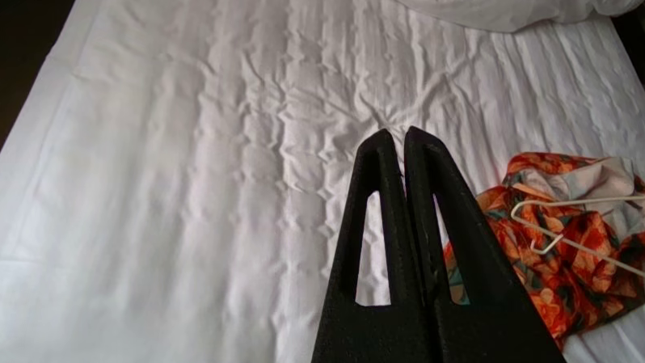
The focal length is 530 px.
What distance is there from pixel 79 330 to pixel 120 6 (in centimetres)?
52.5

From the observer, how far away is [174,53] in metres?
0.82

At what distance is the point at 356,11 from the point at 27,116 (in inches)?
23.88

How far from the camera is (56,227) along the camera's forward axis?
61.3 centimetres

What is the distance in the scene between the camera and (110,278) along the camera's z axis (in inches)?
23.39

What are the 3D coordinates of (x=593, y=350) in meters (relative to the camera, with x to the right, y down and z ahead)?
(0.378, 0.236, 0.709)

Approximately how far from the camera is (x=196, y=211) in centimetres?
67.6

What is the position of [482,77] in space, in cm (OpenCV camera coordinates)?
(31.4, -20.5, 100.2)

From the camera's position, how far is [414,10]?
41.93 inches

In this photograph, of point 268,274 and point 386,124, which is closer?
point 268,274

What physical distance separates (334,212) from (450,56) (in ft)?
1.52

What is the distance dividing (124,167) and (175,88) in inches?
6.28

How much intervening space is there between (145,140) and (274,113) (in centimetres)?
19.6

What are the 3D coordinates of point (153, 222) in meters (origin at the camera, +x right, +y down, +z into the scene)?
(-0.205, 0.050, 0.650)

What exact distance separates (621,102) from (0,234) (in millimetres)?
1124

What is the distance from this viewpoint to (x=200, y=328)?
0.59 metres

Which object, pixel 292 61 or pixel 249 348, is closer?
pixel 249 348

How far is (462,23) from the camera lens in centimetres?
107.6

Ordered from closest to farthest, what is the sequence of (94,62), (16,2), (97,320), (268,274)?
(97,320) < (268,274) < (94,62) < (16,2)

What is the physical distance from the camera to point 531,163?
822 millimetres

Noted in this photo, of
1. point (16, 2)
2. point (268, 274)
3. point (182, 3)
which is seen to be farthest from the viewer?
point (16, 2)

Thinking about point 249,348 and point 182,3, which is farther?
point 182,3

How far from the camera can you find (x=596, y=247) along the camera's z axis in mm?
731
